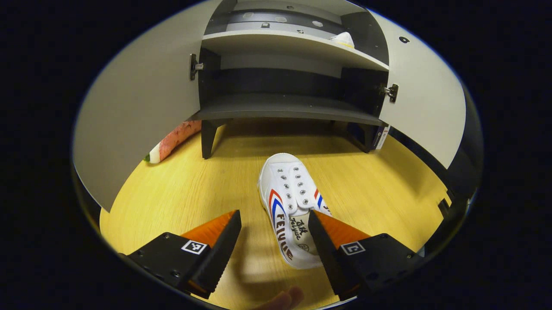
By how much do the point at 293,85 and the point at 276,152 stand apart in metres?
0.310

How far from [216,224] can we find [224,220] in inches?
0.42

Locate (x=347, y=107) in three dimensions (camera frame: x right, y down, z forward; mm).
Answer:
(211, -161, 346)

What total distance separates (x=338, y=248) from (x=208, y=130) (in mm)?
286

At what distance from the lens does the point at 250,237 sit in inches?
5.93

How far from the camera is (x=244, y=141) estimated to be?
1.168 ft

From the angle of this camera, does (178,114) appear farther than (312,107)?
No

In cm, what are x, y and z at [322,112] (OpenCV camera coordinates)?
(9.1, -9.4, 24.6)

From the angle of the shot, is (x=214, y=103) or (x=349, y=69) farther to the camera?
(x=349, y=69)

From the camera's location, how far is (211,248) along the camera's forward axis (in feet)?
0.223

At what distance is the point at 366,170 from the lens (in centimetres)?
29.7

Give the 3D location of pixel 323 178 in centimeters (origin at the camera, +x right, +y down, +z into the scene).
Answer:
(9.8, 5.6, 26.9)

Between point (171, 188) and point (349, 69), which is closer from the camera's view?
point (171, 188)

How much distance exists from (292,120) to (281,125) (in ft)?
0.235

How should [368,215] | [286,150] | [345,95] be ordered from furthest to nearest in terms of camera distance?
[345,95] → [286,150] → [368,215]

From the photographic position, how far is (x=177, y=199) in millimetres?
177

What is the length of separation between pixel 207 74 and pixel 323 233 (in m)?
0.360

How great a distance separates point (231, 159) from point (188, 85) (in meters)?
0.193

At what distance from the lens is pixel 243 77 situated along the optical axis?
1.312 ft

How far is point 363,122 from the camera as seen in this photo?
0.864ft

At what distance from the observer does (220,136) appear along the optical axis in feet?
1.202

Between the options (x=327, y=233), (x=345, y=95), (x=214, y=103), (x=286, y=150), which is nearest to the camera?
(x=327, y=233)

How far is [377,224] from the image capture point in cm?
16.7
